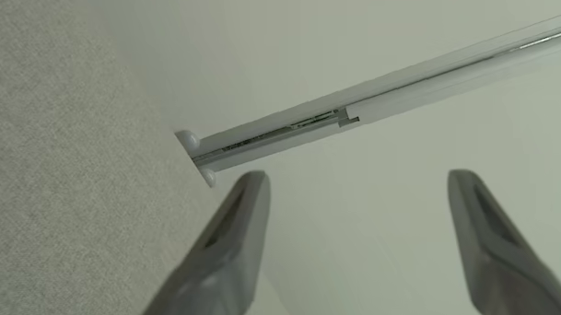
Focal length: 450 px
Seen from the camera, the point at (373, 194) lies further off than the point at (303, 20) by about 130 millimeters.
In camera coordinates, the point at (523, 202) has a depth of 782 millimeters.
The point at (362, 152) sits 760 millimeters from the camera.
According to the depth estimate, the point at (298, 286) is 920 millimeters from the camera.
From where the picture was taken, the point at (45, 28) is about 314 millimeters away.
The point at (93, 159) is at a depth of 307 millimeters.
